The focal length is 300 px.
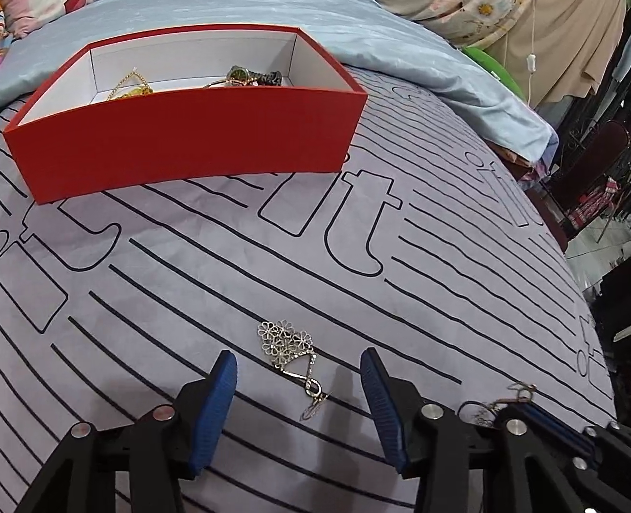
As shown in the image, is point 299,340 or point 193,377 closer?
point 193,377

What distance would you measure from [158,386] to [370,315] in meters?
0.113

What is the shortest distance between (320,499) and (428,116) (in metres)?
0.385

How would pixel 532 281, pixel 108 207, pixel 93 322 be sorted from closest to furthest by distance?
1. pixel 93 322
2. pixel 108 207
3. pixel 532 281

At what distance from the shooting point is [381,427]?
0.278ft

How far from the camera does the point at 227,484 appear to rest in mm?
95

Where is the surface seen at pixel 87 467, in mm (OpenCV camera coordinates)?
(-56, 52, 43)

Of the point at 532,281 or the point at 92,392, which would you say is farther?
the point at 532,281

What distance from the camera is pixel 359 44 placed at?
0.372 m

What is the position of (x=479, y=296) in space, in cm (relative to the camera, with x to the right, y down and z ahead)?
(11.4, 2.6, 18.2)

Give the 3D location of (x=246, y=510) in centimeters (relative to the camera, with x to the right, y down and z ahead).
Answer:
(-2.7, 10.7, 8.9)

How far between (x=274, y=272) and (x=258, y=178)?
7.1 centimetres

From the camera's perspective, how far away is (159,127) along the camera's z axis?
138mm

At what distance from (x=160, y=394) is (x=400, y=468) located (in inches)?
4.07

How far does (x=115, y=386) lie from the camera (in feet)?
0.341

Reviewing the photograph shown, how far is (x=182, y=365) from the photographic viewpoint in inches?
4.70

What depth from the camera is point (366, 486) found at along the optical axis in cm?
10.6

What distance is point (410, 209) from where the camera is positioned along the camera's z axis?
0.210 metres

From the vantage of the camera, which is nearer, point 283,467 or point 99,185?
point 283,467

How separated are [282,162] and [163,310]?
0.391 ft

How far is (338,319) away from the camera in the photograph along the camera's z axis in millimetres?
151

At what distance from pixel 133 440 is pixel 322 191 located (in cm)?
17.6

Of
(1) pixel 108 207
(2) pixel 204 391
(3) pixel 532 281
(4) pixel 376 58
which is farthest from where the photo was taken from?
(4) pixel 376 58
